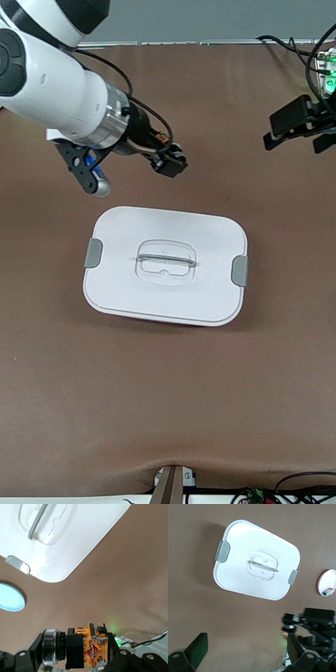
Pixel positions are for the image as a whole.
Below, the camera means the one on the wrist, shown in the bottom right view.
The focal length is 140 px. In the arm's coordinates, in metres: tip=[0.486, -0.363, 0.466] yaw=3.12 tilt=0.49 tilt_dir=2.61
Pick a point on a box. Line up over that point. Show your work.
Box: at (256, 579)
Spot straight below the gripper: (206, 573)
Offset right in the image ≈ 0.164 m
Offset up in the image ≈ -0.013 m
Image right, in the arm's axes = (cos(yaw), sin(yaw)) = (cos(3.12), sin(3.12)) = (-1.000, 0.022)
Image up, in the arm's axes = (-sin(yaw), cos(yaw)) = (-0.022, -1.000)
Move = offset right × image right + offset up × image up = 0.164 × (-1.000, 0.022) + (-0.013) × (-0.022, -1.000) = (-0.164, 0.017) m
Target = tip + move = (0.486, -0.363) + (-0.164, 0.017) = (0.322, -0.346) m
Distance to move = √((-0.164)² + 0.017²) = 0.165 m
Lined up before the move (within 0.02 m)? 0.165 ≥ 0.02, so no
